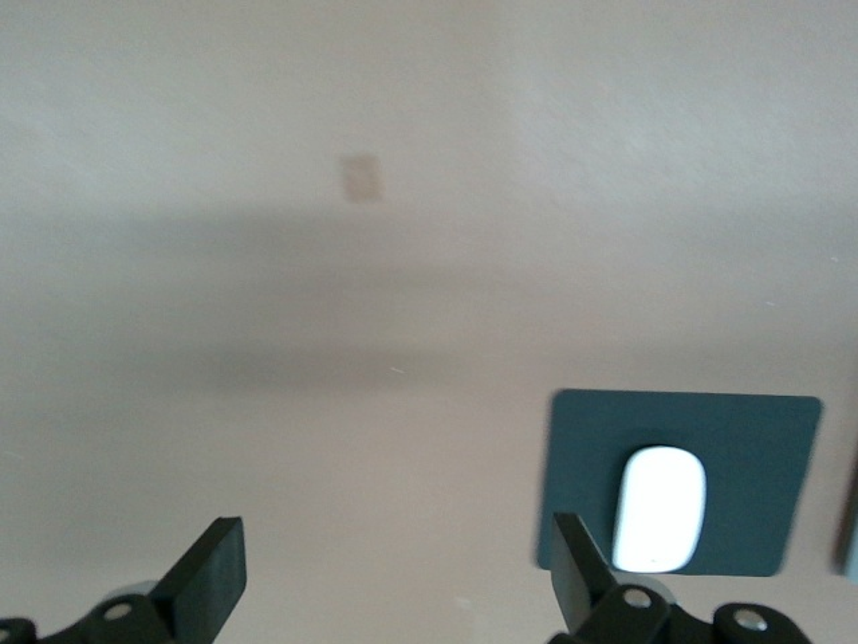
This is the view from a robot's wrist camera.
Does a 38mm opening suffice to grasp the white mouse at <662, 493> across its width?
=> no
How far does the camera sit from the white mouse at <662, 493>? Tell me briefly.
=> Relative to the camera, the white mouse at <662, 493> sits at a depth of 399mm.
